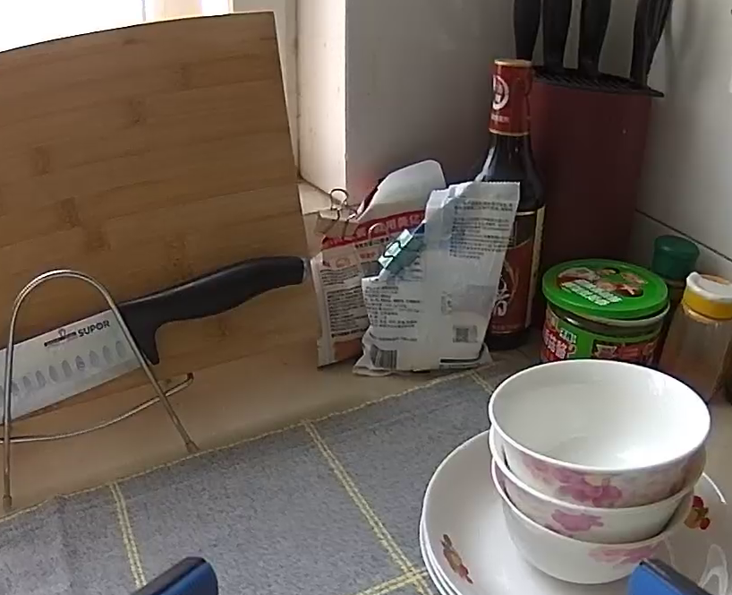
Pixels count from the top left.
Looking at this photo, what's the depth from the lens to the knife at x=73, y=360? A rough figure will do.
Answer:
41 cm
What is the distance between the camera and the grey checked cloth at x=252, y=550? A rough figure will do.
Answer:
38 cm
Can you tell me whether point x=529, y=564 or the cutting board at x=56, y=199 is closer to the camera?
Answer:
point x=529, y=564
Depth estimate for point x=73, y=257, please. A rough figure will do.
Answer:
42 cm
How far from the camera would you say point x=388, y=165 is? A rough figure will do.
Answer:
58 cm
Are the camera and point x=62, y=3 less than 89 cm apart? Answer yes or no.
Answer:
yes
